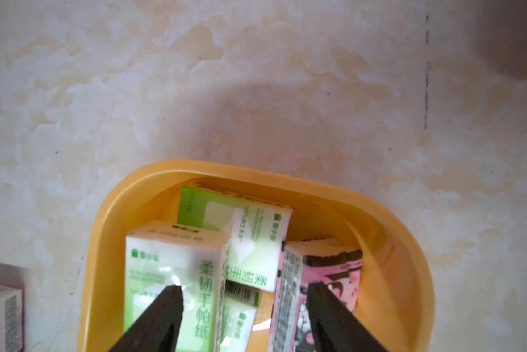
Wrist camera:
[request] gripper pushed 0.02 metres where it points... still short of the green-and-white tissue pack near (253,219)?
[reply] yes
